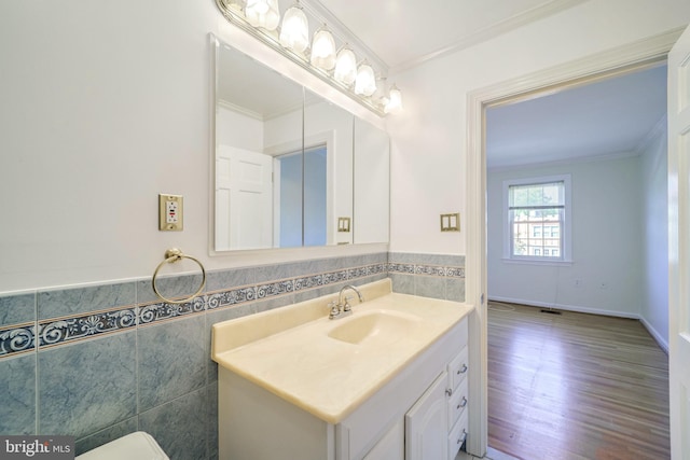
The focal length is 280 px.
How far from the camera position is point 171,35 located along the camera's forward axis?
89 centimetres

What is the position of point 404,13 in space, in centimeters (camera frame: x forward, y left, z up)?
(139, -30, 108)

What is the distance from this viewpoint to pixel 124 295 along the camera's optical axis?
2.60ft

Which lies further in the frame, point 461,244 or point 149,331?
point 461,244

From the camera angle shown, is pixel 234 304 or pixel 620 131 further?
pixel 620 131

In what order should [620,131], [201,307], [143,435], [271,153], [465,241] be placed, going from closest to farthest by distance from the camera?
[143,435] < [201,307] < [271,153] < [465,241] < [620,131]

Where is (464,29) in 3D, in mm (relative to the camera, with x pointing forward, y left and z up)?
(1499, -639, 1076)

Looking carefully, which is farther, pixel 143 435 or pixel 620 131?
pixel 620 131

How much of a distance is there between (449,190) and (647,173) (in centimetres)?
378

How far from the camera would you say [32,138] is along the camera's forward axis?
66cm

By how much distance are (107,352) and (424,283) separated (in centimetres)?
151

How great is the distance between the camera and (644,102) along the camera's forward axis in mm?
2479

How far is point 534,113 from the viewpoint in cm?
270

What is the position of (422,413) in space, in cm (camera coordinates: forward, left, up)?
(102, -28, -67)

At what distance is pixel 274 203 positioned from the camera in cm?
123

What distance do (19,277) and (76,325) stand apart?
0.16 metres

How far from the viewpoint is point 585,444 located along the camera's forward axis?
5.44ft

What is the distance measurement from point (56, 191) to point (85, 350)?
415 mm

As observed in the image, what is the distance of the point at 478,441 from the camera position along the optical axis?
5.12ft

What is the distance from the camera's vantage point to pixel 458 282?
160 centimetres

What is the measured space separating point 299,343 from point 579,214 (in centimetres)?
502

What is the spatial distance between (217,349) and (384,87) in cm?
181

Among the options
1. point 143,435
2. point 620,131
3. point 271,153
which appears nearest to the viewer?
point 143,435
